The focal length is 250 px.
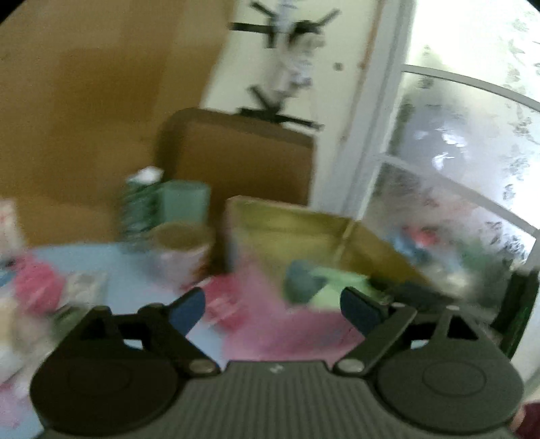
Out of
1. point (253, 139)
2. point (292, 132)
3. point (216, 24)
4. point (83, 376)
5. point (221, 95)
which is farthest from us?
point (292, 132)

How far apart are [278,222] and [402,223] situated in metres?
0.326

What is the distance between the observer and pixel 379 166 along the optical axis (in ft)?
2.051

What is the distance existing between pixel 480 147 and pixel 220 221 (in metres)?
0.594

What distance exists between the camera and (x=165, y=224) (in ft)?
1.080

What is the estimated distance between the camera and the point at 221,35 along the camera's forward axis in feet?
1.056

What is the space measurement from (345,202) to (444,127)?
0.349 meters

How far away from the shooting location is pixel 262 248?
45.2 cm

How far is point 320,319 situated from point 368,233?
0.340m

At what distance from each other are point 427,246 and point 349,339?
0.403 m

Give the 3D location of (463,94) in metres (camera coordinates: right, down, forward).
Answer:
(0.451, -0.327, 0.409)

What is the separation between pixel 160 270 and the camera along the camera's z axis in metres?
0.291

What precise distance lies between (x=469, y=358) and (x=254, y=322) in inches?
8.30

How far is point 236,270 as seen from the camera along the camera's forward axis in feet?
1.054

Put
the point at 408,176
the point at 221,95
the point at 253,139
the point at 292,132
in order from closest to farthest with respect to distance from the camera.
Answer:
the point at 221,95 < the point at 253,139 < the point at 292,132 < the point at 408,176

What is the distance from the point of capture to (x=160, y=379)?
0.162 feet

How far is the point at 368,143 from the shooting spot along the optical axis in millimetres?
623

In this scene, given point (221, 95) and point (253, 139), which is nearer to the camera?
point (221, 95)

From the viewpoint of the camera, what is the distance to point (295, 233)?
0.537 metres

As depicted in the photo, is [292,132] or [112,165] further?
[292,132]

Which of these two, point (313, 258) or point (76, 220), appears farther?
point (313, 258)

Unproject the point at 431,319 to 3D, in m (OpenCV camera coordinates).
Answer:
(0.059, 0.033, 0.077)

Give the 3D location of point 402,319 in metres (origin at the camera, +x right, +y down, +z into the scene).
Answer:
(0.046, 0.033, 0.080)
